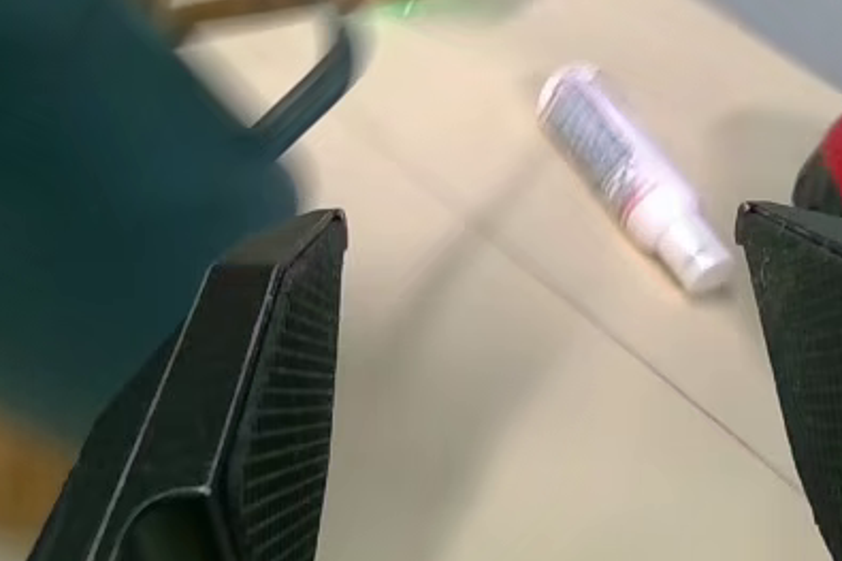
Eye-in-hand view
### Need the small white tube's length. (Unit: inches)
5.2 inches end to end.

